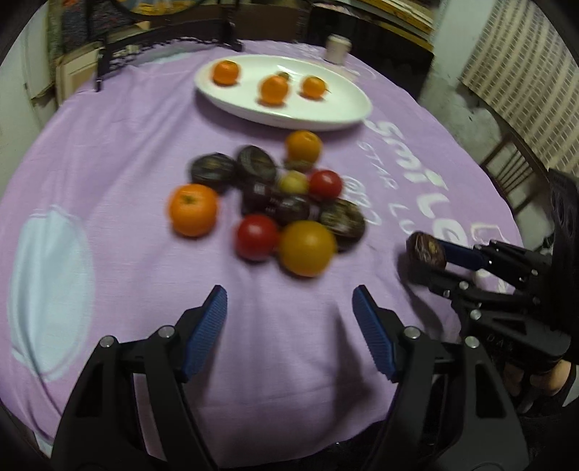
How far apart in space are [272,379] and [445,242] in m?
0.173

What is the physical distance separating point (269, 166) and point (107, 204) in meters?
0.145

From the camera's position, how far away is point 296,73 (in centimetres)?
33.8

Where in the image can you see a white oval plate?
(325,116)

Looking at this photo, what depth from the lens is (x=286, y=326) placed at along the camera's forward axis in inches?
5.04

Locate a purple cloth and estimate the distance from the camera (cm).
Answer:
(127, 152), 17.6 cm

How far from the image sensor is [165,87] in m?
0.268

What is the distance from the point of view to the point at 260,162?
17.3 centimetres

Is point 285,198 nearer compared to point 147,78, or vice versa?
point 285,198

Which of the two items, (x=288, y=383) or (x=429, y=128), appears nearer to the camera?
(x=288, y=383)

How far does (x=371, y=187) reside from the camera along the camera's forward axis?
8.58 inches

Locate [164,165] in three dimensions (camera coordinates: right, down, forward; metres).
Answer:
(-0.115, -0.059, 0.175)

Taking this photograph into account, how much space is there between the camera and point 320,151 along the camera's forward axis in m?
0.196

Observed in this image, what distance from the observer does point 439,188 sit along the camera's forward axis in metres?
0.250

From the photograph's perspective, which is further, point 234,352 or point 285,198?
point 285,198

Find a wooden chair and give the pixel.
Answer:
[514,170]

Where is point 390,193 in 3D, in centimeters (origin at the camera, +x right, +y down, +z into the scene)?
(10.9, -4.0, 22.0)

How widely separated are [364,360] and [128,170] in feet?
0.807

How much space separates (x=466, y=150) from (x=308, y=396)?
5.534 feet

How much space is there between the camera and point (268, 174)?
0.174 meters

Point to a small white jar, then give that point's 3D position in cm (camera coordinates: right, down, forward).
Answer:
(337,47), at (13.2, -50.1, 44.9)
